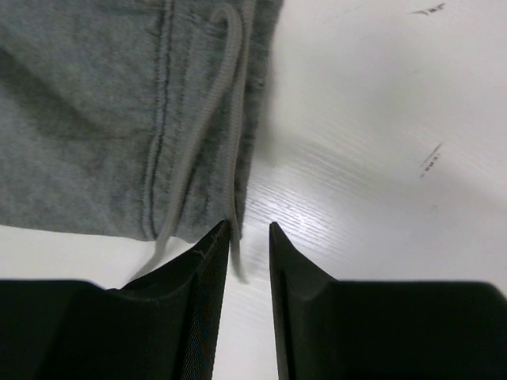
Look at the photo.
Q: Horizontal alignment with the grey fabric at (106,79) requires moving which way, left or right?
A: left
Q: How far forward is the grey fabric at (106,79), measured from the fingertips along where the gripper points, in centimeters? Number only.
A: 5.9
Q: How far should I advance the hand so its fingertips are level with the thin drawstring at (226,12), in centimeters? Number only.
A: 6.6
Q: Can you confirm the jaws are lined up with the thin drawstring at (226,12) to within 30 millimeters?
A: No.
